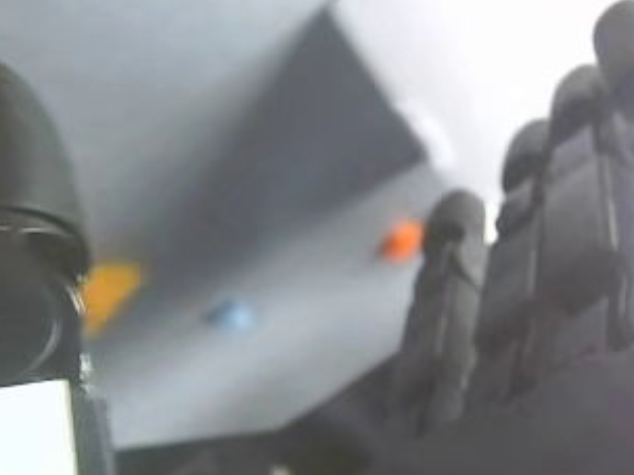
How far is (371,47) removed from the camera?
25.1 centimetres

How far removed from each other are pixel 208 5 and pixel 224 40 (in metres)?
0.018

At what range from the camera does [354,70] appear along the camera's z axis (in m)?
0.308

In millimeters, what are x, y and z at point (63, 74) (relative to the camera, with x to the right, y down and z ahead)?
(-77, -50, 238)

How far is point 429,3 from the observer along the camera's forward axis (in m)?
0.246

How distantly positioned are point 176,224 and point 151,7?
0.138 m

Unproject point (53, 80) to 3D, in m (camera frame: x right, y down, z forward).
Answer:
(-0.080, -0.048, 0.237)

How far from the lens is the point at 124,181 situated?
11.81 inches

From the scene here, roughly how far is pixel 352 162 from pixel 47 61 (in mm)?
181

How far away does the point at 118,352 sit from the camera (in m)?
0.449

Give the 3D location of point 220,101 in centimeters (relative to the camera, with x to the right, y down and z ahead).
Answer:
(-3.6, -5.2, 28.5)

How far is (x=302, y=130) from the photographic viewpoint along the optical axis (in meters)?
0.331

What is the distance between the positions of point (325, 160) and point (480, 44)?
0.140 metres

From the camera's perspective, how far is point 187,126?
0.950 feet

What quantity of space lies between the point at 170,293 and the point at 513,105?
0.250 m

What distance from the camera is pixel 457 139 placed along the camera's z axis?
9.08 inches

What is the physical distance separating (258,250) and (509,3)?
0.750 ft

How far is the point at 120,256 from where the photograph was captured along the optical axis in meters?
0.350
